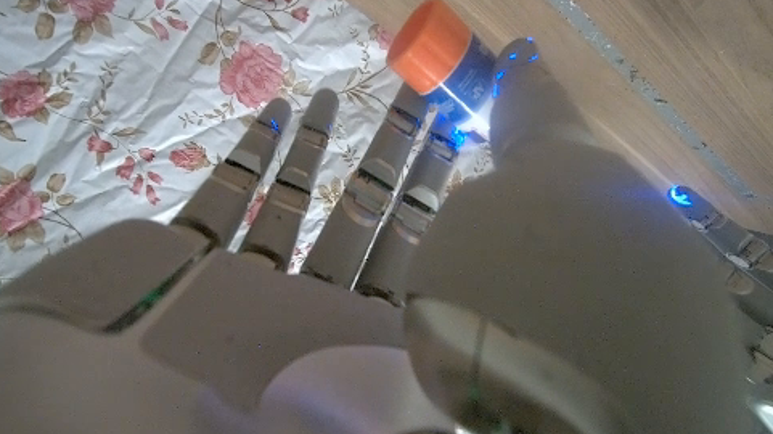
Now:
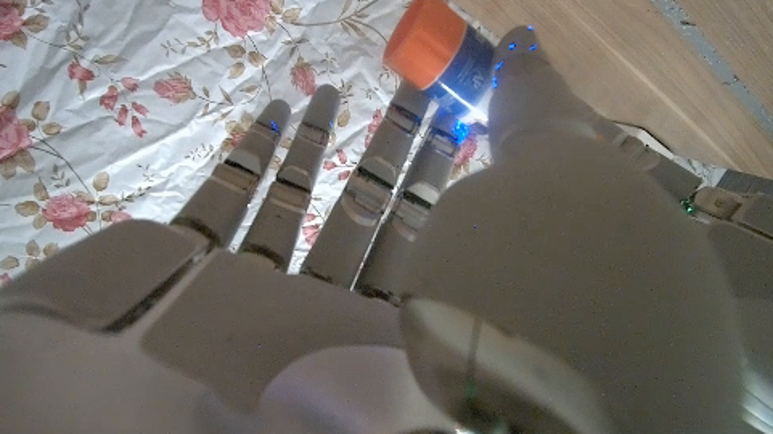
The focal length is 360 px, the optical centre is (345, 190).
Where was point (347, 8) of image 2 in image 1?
[352, 80]
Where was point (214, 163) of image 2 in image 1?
hidden
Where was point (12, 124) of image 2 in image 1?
[25, 196]
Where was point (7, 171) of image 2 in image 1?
[15, 243]
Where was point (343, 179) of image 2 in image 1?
hidden
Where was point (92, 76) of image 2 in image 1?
[110, 148]
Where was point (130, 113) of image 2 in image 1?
[146, 182]
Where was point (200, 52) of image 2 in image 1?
[215, 122]
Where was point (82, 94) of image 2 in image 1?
[99, 165]
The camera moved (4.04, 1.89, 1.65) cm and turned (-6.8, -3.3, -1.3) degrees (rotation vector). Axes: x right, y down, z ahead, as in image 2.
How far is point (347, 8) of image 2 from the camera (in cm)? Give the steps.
Match in image 1: (352, 80)
Lens distortion: small, but non-square pixels can throw off triangulation
Estimated depth: about 48.6 cm
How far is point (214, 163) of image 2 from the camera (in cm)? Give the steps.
Match in image 1: hidden, so can't triangulate
Estimated depth: about 49.7 cm
